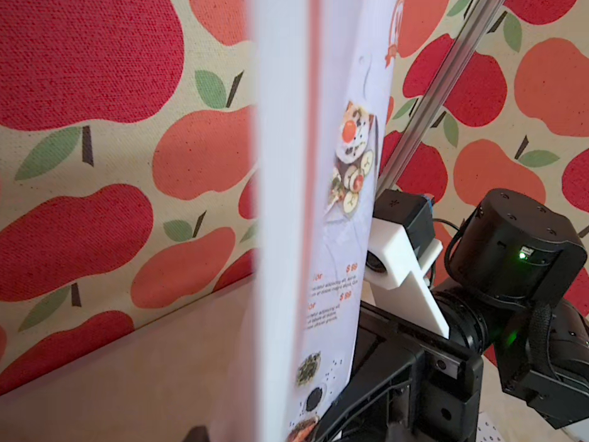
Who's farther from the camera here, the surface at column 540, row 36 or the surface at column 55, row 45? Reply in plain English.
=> The surface at column 540, row 36, it's more distant.
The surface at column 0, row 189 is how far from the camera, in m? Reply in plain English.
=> I'd say 0.372 m.
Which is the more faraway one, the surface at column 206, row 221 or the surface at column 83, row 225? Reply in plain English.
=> Probably the surface at column 206, row 221.
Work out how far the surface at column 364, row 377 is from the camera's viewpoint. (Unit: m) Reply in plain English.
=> Maybe 0.229 m.
